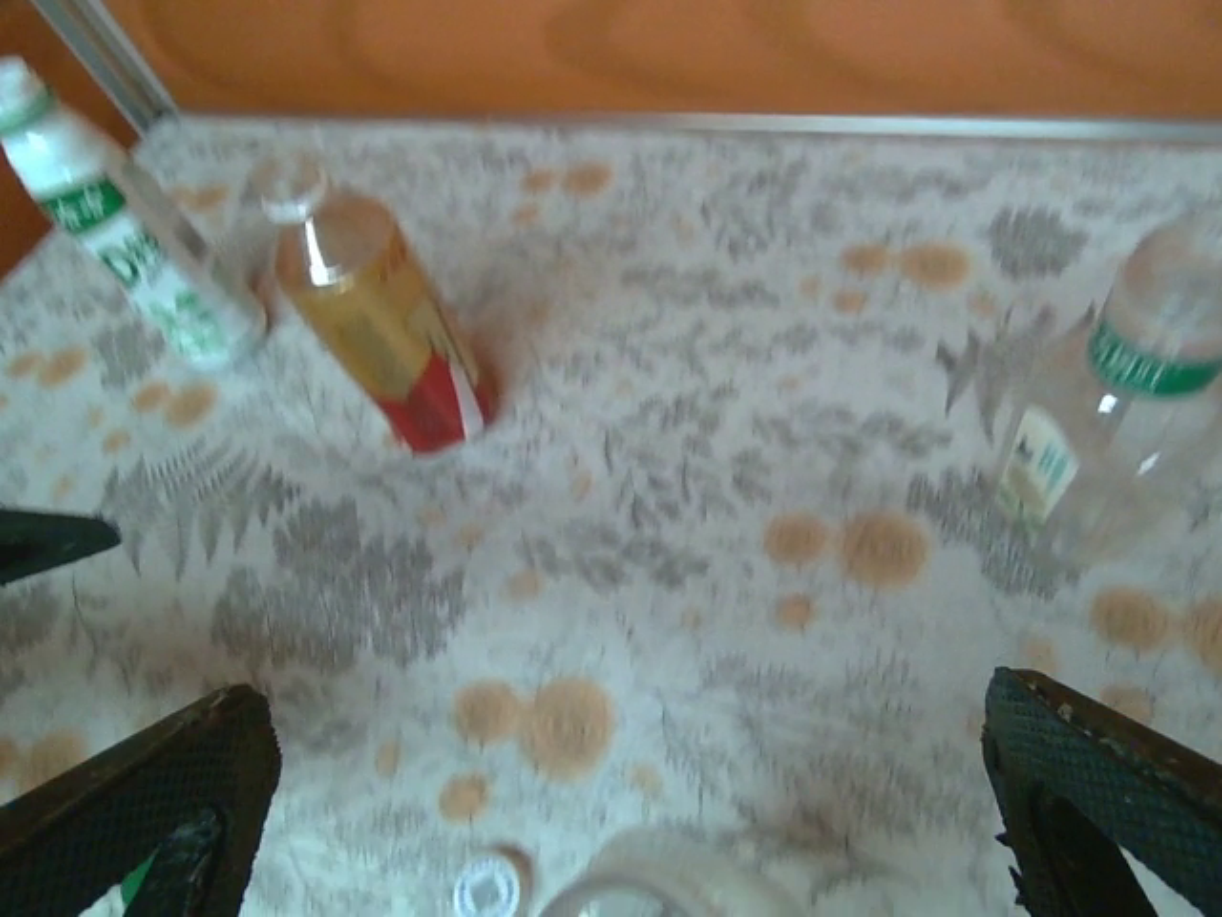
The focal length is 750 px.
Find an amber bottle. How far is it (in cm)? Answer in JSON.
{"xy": [384, 325], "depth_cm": 35.8}
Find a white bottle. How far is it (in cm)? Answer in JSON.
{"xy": [115, 218], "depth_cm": 42.8}
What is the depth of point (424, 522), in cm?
42.3
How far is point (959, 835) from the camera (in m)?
0.290
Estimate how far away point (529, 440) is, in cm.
44.0
